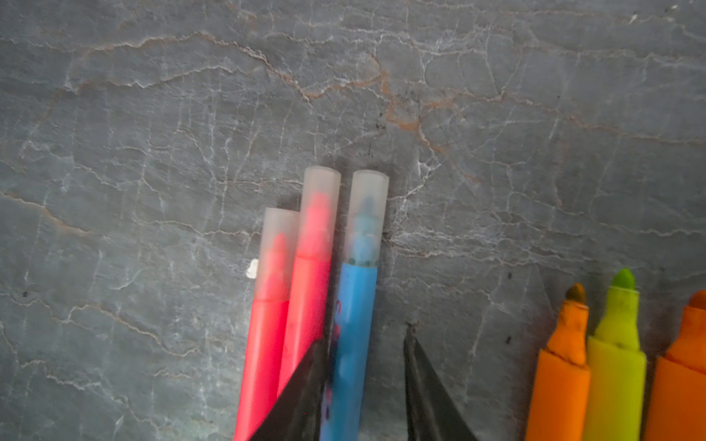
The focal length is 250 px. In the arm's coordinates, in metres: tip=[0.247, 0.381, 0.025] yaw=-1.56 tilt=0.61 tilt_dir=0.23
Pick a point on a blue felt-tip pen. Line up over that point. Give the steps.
Blue felt-tip pen: at (353, 306)
Spot straight below the gripper: (359, 352)
Error right in the picture: about -0.002 m
Error up in the picture: about 0.017 m
Picture right, in the arm's axes = (cos(yaw), sin(yaw)) = (cos(-1.56), sin(-1.56)) = (0.011, -1.000)
Picture up, in the arm's axes = (-sin(yaw), cos(yaw)) = (1.000, 0.011)
Move = error right * picture right + error up * picture up = -0.002 * (0.011, -1.000) + 0.017 * (1.000, 0.011) = (0.017, 0.002) m
Target = tip + move = (0.247, 0.381) + (0.017, 0.002) = (0.264, 0.383) m
Length of the move = sqrt(0.017^2 + 0.002^2) = 0.017 m
Lined up before moving (within 0.02 m)? 0.017 < 0.02, so yes
